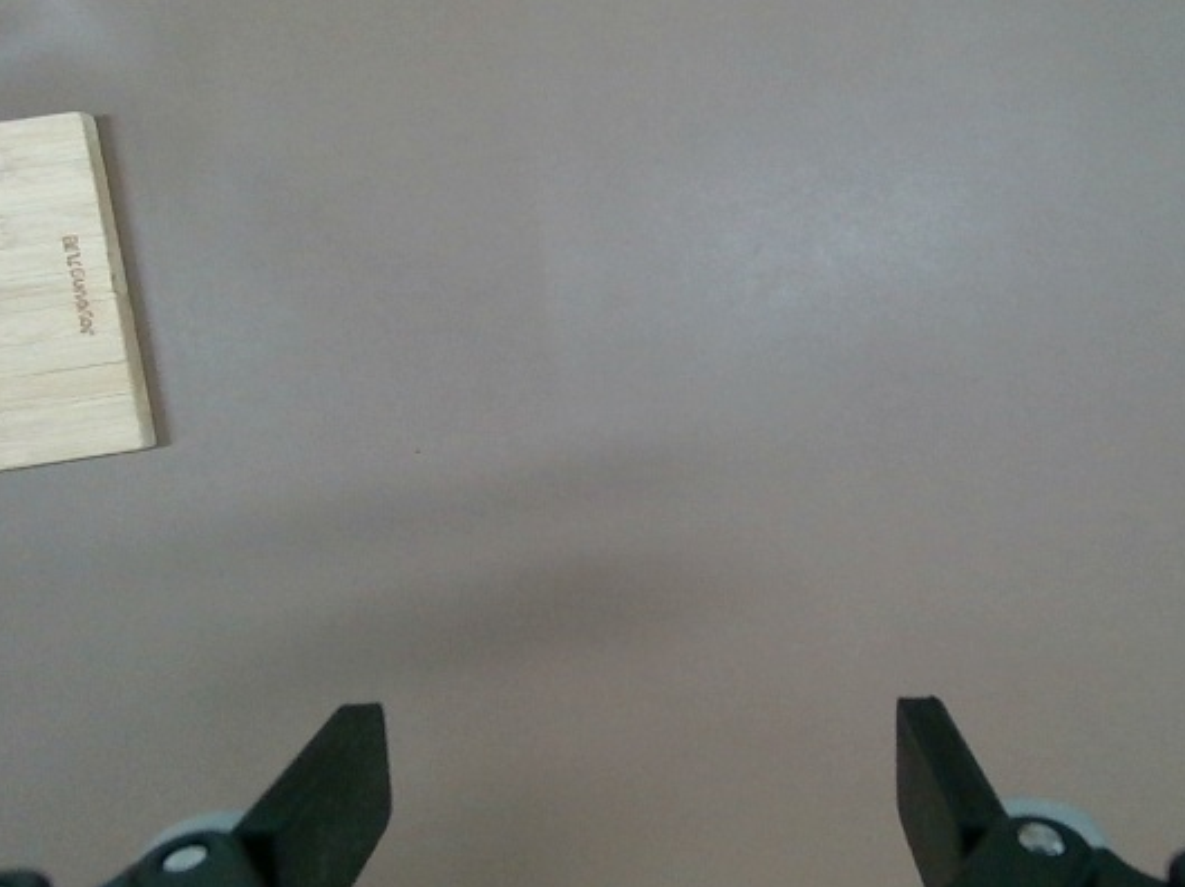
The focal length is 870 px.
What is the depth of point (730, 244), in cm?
61.3
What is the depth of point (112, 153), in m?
0.604
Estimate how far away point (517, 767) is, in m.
0.637
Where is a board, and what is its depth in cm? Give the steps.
Location: (63, 380)
Edge pixels: (21, 122), (69, 458)
Size in the image = √((69 - 21)² + (458 - 122)²) = 339 px
Actual size ≈ 23.4 cm
Distance = focal length × actual size / size in the image = 870 × 23.4 / 339 = 60.1 cm
